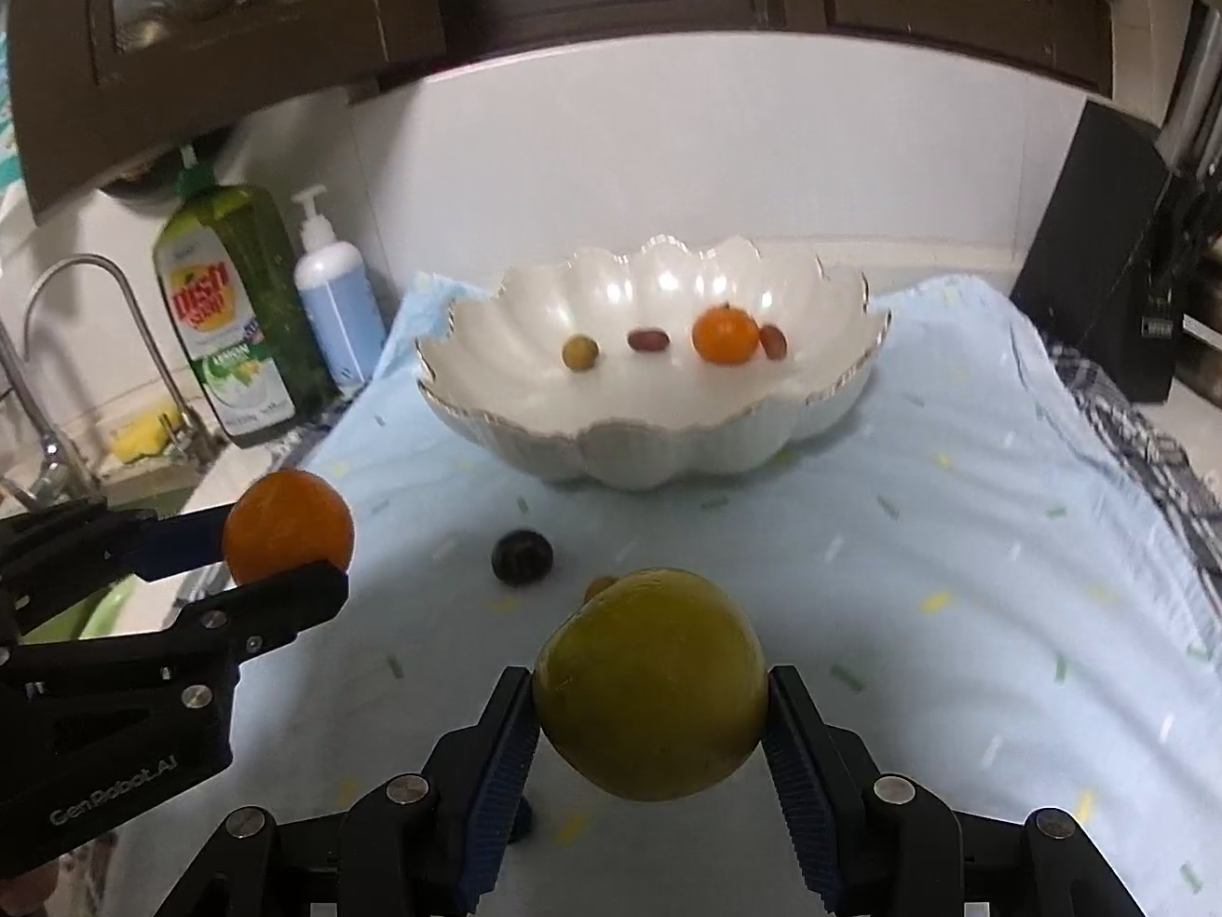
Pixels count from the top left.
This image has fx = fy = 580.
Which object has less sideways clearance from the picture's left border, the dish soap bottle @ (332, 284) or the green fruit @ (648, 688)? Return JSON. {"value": "the dish soap bottle"}
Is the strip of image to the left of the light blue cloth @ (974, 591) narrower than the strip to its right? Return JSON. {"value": "no"}
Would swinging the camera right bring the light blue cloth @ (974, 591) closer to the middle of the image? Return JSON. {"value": "yes"}
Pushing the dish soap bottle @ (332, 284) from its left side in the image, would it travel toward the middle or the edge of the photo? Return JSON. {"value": "the middle"}
